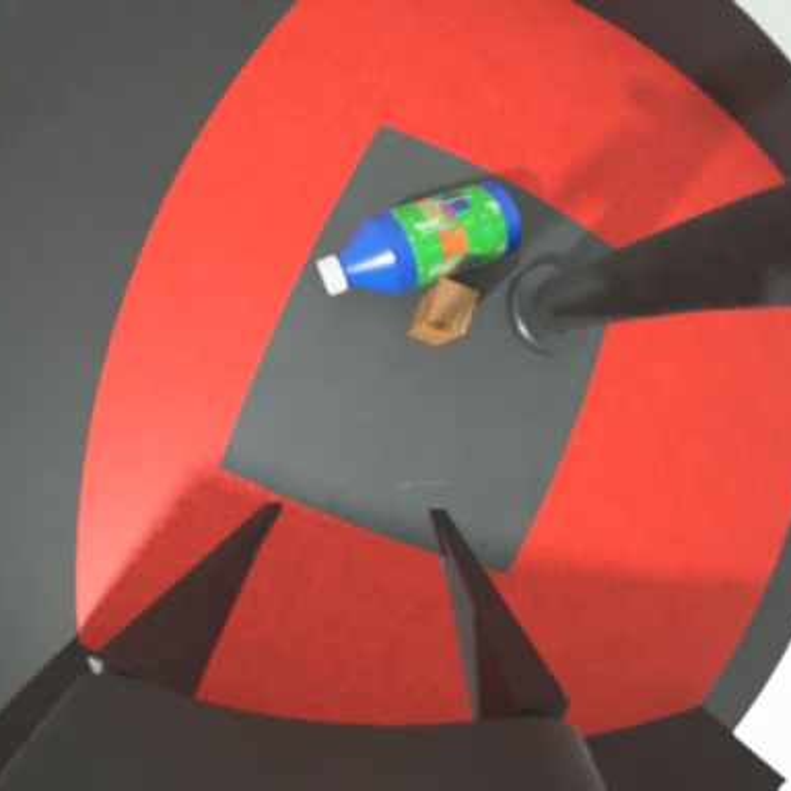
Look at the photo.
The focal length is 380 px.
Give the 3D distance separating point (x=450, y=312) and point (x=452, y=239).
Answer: 2.6 in
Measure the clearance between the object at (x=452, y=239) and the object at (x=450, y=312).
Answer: 0.3 in
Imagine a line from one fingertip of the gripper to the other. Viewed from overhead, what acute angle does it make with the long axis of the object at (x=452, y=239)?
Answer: 24°
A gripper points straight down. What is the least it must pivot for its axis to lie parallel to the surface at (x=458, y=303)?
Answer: 90°
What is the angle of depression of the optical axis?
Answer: 82°
